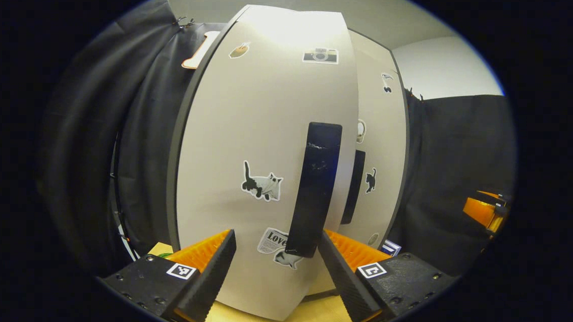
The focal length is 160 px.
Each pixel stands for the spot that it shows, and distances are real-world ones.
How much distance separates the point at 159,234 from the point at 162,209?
16.3 cm

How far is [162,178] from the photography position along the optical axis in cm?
48.1

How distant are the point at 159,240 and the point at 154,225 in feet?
0.32

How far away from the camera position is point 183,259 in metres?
0.07

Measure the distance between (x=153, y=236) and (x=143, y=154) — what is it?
0.42m

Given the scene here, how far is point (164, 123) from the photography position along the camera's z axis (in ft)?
1.54

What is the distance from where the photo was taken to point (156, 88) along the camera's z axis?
0.42 metres

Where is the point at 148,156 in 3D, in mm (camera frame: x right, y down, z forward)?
(-516, -22, 445)

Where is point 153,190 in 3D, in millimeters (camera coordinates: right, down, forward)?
(-519, 132, 467)

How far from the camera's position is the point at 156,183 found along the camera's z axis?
472mm

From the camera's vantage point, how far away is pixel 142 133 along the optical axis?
41.2 centimetres

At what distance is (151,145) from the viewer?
0.45 metres

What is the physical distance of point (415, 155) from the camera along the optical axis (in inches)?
22.50

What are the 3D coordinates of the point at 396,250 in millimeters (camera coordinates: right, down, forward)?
(327, 290, 317)

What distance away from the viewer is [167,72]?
0.44 m

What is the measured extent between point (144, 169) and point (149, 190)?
96mm
